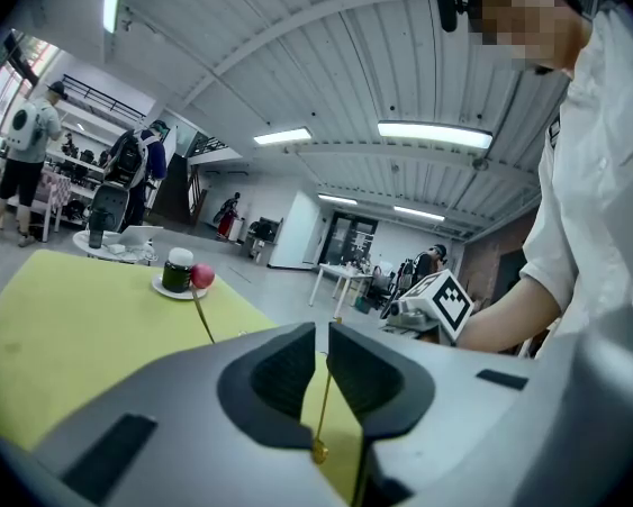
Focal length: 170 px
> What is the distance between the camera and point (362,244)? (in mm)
4176 mm
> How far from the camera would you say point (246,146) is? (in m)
3.159 m
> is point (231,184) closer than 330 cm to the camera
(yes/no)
No
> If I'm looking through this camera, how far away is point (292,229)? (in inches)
160.3 in
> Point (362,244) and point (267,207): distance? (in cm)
257.2 cm
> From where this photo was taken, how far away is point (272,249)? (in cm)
391.6 cm
